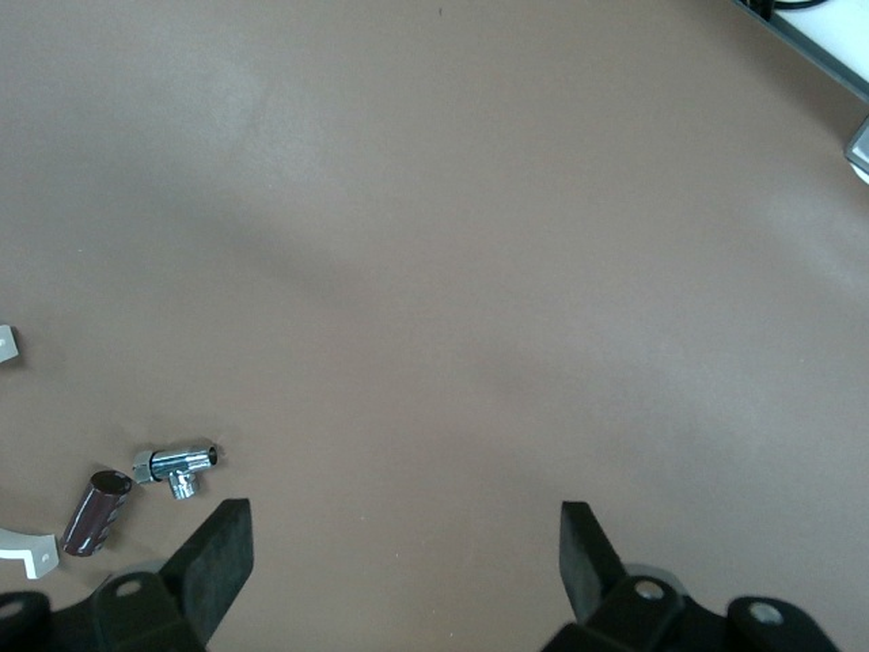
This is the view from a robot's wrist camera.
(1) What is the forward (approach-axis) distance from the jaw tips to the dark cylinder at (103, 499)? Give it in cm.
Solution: 22.6 cm more.
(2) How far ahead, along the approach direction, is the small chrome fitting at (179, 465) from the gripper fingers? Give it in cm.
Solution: 23.0 cm or so.
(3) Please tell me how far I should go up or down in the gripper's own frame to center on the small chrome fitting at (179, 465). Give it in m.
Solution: The up/down move of the end effector in its own frame that lines it up with the small chrome fitting at (179, 465) is 0.060 m down.
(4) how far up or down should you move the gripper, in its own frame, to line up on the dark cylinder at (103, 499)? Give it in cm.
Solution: In the end effector's frame, the vertical correction needed to align with the dark cylinder at (103, 499) is 8.6 cm down.
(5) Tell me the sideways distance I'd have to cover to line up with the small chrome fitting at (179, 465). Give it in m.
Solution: 0.188 m left to line up with the small chrome fitting at (179, 465).
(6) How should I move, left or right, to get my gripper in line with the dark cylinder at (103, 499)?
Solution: Left, no doubt.
